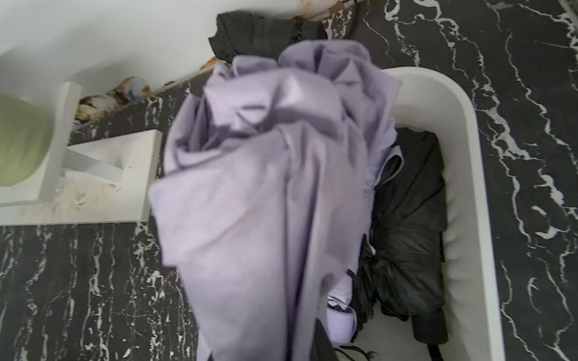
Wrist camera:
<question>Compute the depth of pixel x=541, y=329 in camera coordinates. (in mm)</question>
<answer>272 mm.</answer>
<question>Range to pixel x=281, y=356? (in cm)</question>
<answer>7.2 cm.</answer>
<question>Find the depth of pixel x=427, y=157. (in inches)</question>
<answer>10.5 in.</answer>
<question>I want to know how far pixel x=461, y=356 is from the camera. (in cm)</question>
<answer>21.4 cm.</answer>
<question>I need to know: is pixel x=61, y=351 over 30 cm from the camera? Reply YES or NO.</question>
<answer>YES.</answer>
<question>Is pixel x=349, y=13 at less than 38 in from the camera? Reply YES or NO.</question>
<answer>YES.</answer>
